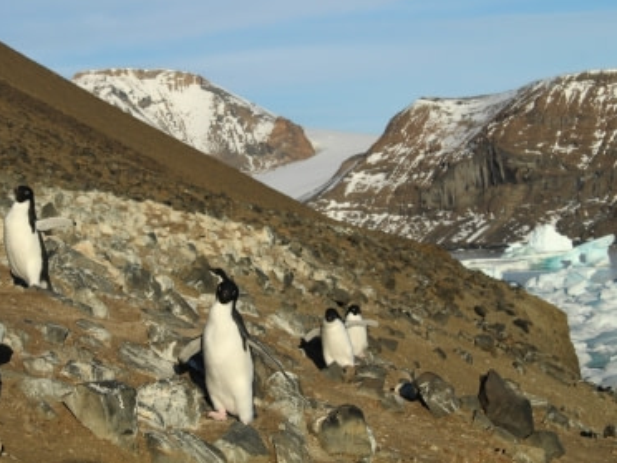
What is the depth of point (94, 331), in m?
10.648
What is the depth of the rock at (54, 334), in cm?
989.8
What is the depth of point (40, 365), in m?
9.094
